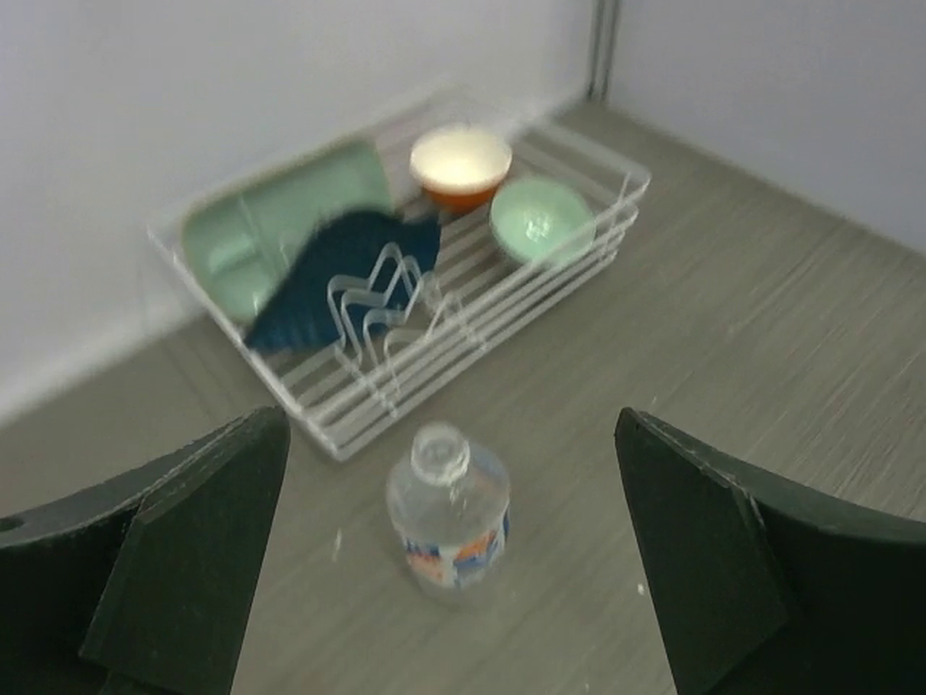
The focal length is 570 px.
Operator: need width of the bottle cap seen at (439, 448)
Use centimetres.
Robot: 3.1 cm
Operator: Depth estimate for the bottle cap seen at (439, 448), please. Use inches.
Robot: 12.0 in
